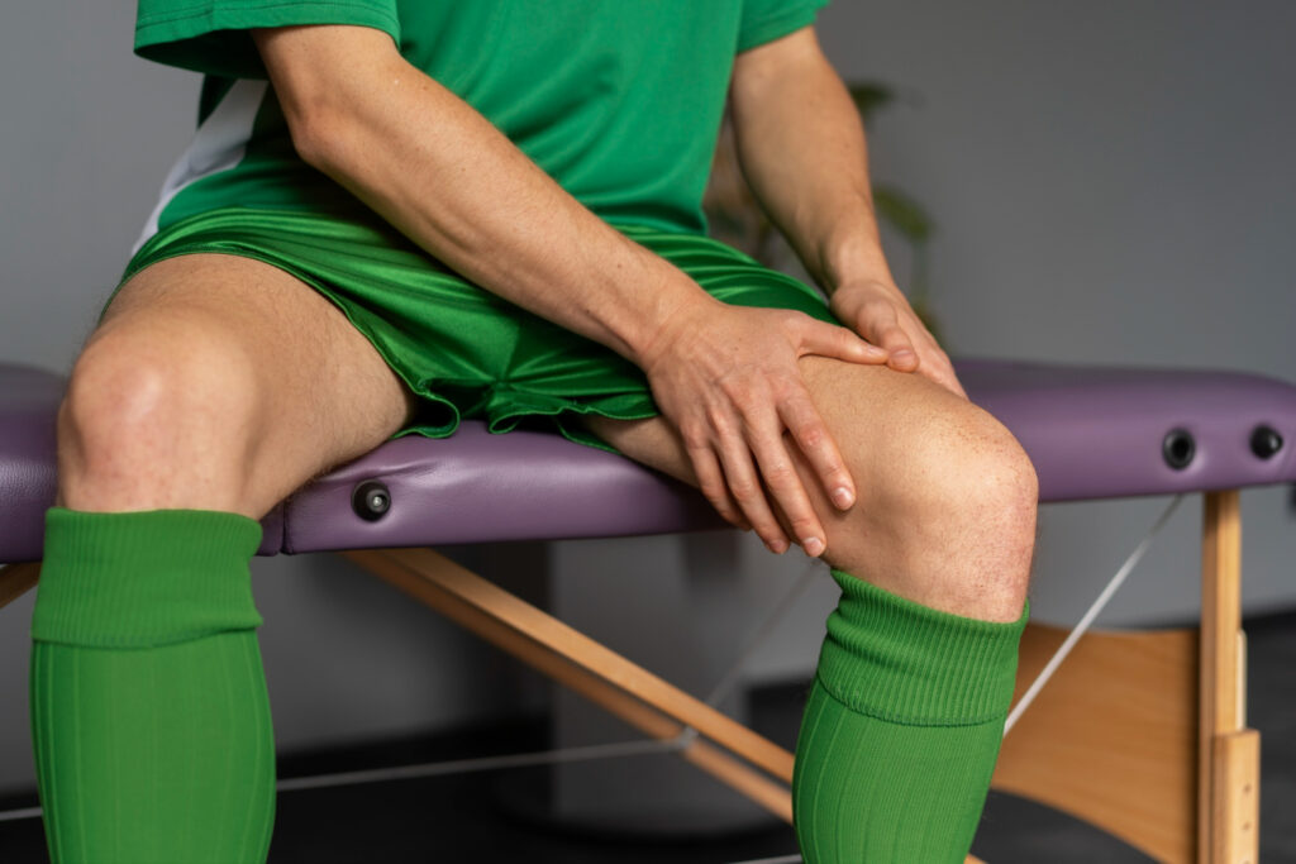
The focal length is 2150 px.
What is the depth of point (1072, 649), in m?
1.995
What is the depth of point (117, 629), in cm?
111.5
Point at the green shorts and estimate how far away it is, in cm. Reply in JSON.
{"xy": [468, 316], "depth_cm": 141.9}
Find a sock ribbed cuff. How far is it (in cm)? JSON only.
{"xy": [146, 577], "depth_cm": 112.1}
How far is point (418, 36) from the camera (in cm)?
147.6
